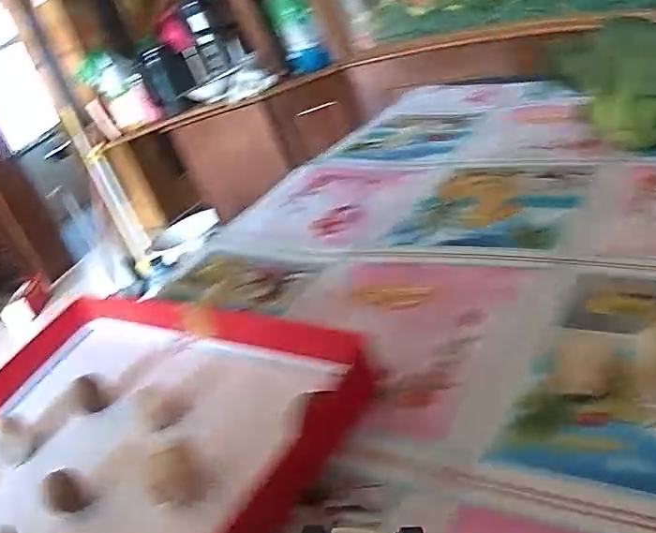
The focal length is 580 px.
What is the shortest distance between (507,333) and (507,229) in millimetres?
103

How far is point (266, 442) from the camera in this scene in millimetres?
243

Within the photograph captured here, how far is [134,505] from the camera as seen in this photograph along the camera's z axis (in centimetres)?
23.5

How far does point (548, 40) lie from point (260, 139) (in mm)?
796

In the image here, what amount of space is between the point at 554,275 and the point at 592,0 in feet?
3.69

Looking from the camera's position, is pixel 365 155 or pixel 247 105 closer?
pixel 365 155

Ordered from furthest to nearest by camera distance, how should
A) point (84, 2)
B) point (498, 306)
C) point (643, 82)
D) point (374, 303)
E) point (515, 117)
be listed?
point (84, 2) → point (515, 117) → point (643, 82) → point (374, 303) → point (498, 306)

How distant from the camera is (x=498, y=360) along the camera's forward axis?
246mm

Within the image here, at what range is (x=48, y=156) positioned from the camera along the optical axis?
13.270 feet

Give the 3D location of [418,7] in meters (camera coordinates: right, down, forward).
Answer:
(0.213, -0.669, 1.353)

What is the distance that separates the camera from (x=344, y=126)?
61.38 inches

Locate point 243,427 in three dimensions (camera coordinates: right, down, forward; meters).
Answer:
(-0.040, 0.073, 0.257)

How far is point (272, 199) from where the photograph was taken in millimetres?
514

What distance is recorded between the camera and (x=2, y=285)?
148.33 inches

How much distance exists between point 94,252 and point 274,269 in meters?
3.54

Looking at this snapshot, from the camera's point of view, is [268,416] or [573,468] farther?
[268,416]

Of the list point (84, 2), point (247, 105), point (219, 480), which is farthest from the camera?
point (84, 2)

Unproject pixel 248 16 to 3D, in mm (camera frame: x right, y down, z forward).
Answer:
(-229, -730, 1548)

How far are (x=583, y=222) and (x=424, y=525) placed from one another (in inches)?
8.59

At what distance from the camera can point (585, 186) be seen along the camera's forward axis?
1.197 ft

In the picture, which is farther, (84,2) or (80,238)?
(80,238)

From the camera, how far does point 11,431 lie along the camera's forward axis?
0.29 meters

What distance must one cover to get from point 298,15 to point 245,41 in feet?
1.05
